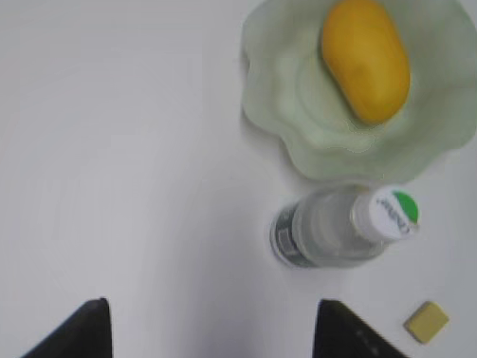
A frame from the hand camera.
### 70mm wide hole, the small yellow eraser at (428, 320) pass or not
Yep

